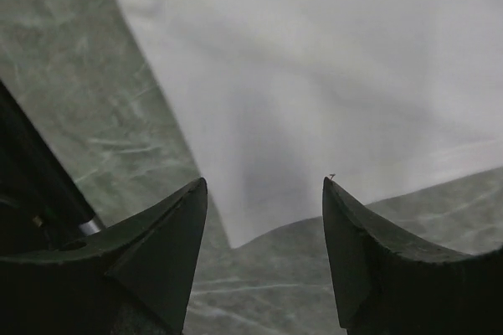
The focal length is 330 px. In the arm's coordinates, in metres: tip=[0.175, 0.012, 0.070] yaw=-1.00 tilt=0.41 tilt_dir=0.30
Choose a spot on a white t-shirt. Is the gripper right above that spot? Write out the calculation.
White t-shirt: pixel (372, 66)
Where the gripper would land: (255, 134)
Offset right in the image ≈ 0.066 m
Offset up in the image ≈ 0.041 m
Image right, in the arm's axes = (cos(yaw), sin(yaw)) = (cos(-1.00), sin(-1.00)) = (0.540, -0.841)
Image up, in the arm's axes = (-sin(yaw), cos(yaw)) = (0.841, 0.540)
Move = offset right × image right + offset up × image up = 0.066 × (0.540, -0.841) + 0.041 × (0.841, 0.540) = (0.070, -0.033) m
Goal = tip + move = (0.175, 0.012) + (0.070, -0.033) = (0.245, -0.021) m
Distance to move = √(0.070² + (-0.033)²) = 0.077 m
Lined up (within 0.02 m)? 0.077 ≥ 0.02, so no
